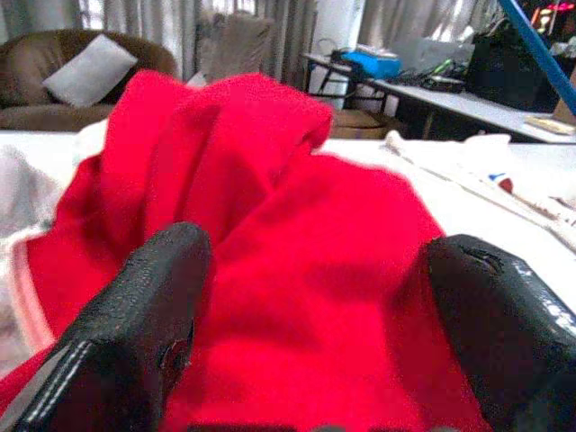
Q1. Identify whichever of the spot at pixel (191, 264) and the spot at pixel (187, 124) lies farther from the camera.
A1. The spot at pixel (187, 124).

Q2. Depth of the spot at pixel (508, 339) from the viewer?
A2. 6.7 centimeters.

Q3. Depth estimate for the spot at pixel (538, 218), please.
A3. 41.0 centimeters.

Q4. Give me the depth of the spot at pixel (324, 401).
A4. 8.4 centimeters.

